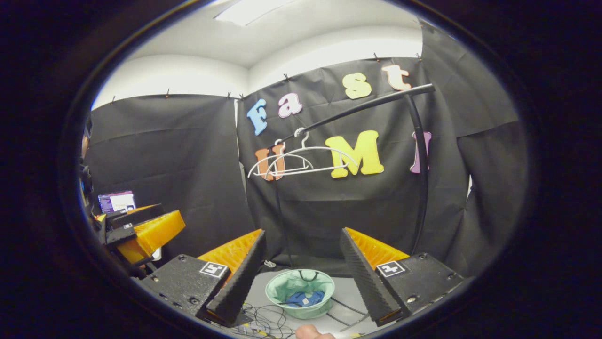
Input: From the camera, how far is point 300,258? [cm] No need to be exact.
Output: Maybe 123cm.
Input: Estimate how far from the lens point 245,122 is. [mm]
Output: About 1235mm from the camera.
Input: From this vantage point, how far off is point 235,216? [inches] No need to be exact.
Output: Approximately 47in.
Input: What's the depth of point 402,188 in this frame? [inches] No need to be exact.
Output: Estimated at 34in.
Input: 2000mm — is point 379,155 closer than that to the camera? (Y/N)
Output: Y.
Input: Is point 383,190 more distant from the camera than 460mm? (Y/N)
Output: Y.
